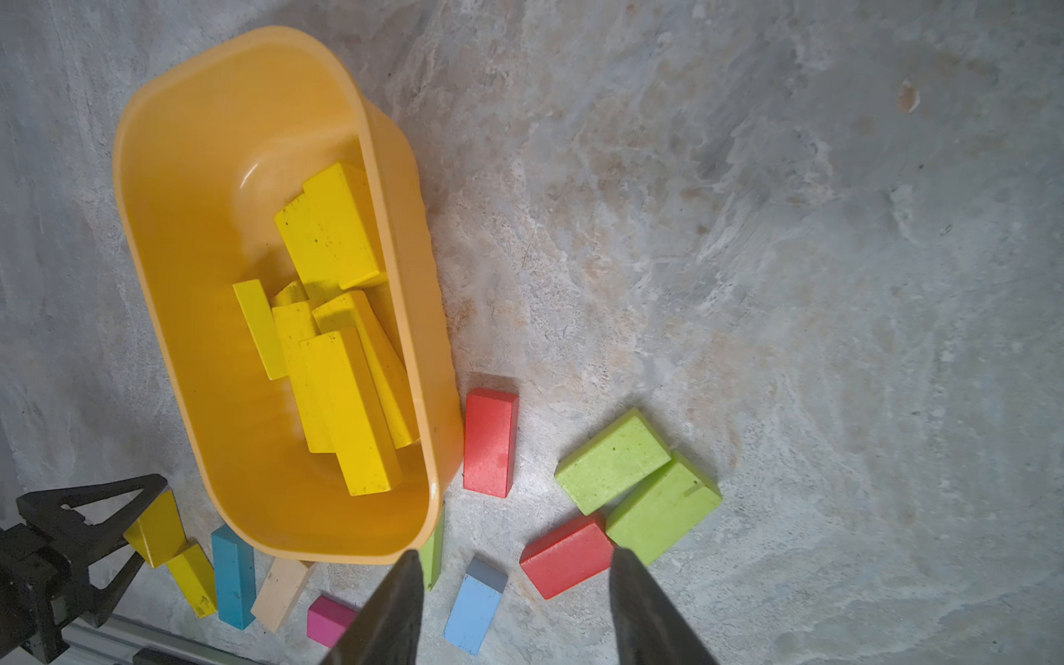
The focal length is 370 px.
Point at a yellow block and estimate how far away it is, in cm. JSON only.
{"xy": [338, 366], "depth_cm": 20.6}
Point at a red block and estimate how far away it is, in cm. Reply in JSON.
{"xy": [571, 555], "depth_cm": 22.8}
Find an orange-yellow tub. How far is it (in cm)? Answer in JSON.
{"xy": [260, 112], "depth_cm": 20.9}
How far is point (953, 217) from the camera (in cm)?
16.1
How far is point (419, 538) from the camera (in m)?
0.192
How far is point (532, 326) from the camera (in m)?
0.221
